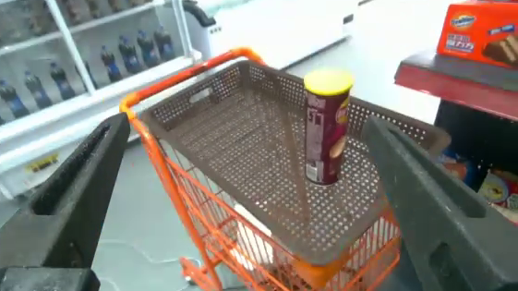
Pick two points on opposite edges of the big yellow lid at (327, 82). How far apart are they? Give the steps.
True size ≈ 7.1 cm
Opposite edges: (304, 82), (353, 82)
Size in pixels = 353 - 304 = 49 px
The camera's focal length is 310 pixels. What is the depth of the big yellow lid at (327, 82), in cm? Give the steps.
Distance = focal length * true size / size in pixels = 310 * 7.1 / 49 = 44.9 cm
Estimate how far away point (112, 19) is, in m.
1.627
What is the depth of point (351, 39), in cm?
248.3
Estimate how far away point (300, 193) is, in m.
0.586
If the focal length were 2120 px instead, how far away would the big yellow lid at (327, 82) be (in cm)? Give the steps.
Distance = focal length * true size / size in pixels = 2120 * 7.1 / 49 = 307.2 cm
